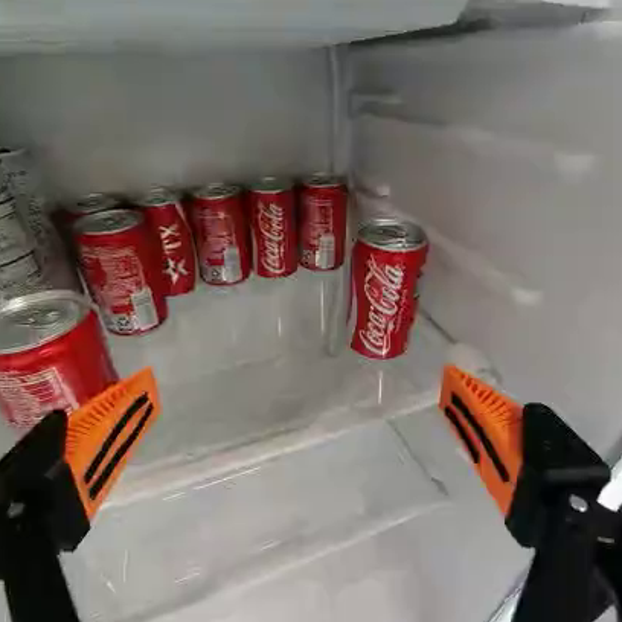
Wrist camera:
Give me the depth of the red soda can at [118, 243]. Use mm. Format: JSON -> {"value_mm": 291}
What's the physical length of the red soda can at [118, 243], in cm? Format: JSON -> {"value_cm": 11}
